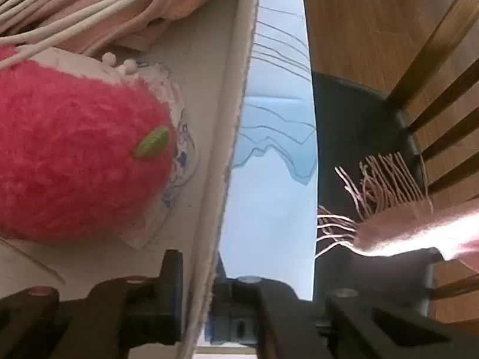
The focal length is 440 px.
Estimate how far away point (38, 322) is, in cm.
7.4
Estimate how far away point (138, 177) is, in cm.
15.9
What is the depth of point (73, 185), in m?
0.146
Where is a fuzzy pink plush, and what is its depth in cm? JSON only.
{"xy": [42, 141], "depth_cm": 14.3}
